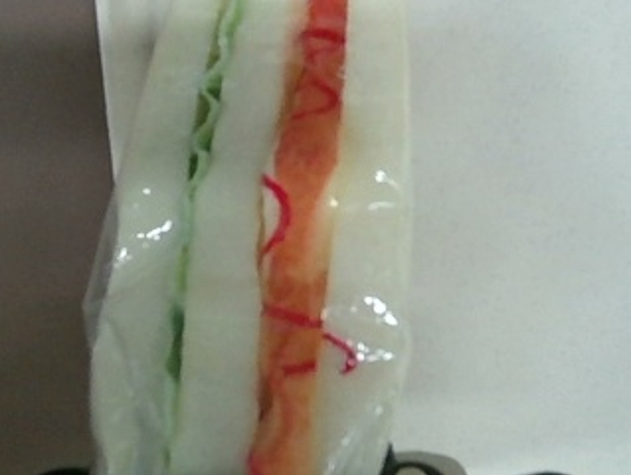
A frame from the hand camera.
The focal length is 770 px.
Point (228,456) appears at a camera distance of 4.5 in.
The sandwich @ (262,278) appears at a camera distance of 4.9 in.
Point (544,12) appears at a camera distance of 7.9 in.
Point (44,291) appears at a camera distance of 9.5 in.
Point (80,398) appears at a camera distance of 10.0 in.
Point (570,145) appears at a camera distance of 8.3 in.
